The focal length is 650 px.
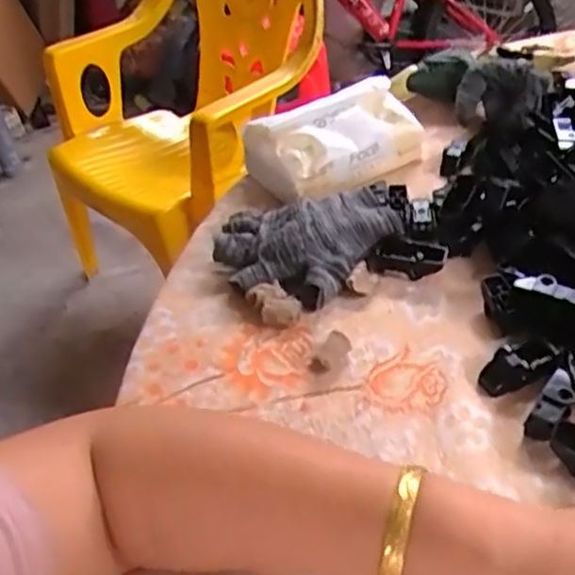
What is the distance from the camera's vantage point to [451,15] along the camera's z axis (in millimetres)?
2214

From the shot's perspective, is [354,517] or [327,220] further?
[327,220]

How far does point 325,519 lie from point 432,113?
0.502 metres

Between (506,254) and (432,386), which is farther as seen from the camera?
(506,254)

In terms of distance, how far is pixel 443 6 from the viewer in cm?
214.1

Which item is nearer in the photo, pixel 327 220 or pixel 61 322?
pixel 327 220

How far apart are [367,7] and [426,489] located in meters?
2.050

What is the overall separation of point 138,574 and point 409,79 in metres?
0.525

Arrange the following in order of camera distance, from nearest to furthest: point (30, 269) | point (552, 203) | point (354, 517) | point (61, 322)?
point (354, 517) < point (552, 203) < point (61, 322) < point (30, 269)

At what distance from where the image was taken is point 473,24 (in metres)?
2.253

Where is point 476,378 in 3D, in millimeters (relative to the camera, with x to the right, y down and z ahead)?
(119, 57, 404)

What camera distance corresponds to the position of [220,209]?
551 millimetres

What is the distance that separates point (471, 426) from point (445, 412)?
18mm

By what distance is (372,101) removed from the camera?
0.583 meters

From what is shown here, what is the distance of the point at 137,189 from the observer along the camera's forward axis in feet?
4.109

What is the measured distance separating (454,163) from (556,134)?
8.7 cm

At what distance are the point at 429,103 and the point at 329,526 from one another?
20.50 inches

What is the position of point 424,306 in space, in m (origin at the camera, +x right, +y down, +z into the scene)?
(0.098, 0.014, 0.457)

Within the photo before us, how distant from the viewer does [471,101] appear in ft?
1.976

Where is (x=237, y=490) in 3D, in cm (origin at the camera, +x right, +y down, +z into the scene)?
(-2.1, 8.6, 27.5)

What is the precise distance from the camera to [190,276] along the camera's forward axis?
1.615 feet

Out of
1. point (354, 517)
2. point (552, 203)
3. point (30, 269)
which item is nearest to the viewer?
point (354, 517)

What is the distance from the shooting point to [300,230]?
468 millimetres
